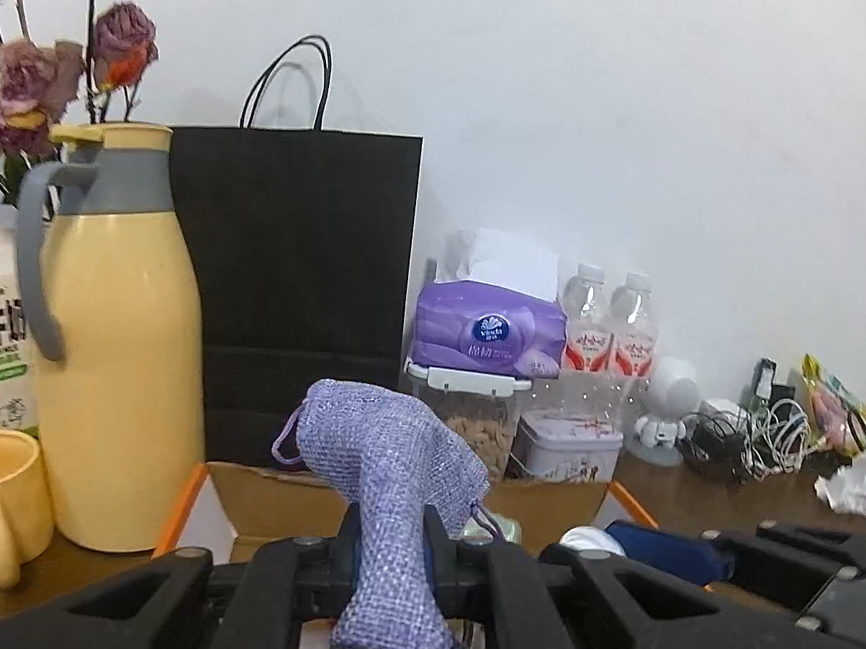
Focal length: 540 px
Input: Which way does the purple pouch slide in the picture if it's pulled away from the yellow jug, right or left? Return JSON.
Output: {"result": "right"}
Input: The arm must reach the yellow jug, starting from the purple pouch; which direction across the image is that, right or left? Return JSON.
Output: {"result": "left"}
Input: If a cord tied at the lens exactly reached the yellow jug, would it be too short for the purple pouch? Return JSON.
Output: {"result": "yes"}
